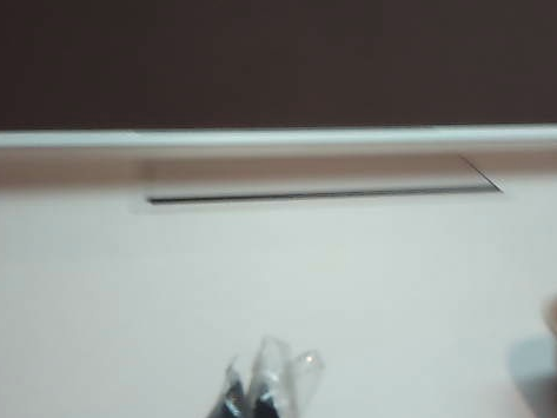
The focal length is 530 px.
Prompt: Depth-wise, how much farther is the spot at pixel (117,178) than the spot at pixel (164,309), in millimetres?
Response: approximately 156 millimeters

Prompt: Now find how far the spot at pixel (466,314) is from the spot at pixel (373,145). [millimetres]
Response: approximately 294 millimeters

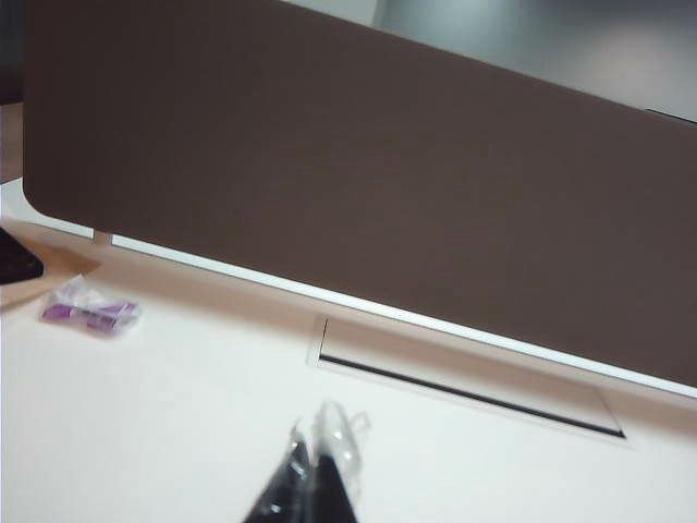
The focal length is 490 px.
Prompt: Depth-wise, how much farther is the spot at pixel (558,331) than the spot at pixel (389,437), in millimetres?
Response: approximately 193 millimeters

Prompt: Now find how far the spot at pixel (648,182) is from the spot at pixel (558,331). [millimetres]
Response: approximately 220 millimeters

